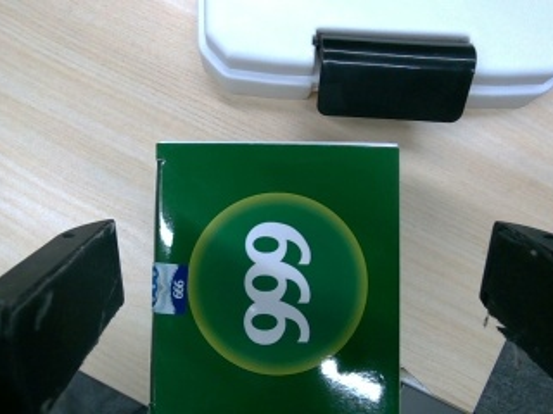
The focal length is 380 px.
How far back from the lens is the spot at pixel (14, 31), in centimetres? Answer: I'd estimate 19.3 centimetres.
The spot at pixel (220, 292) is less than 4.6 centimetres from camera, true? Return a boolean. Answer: false
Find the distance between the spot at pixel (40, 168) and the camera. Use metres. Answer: 0.189 metres.
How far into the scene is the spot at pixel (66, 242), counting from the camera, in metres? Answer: The depth is 0.076 metres.
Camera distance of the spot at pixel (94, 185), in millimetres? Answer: I'd say 189 millimetres.
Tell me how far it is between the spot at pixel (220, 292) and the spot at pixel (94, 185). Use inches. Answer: About 4.5 inches apart.
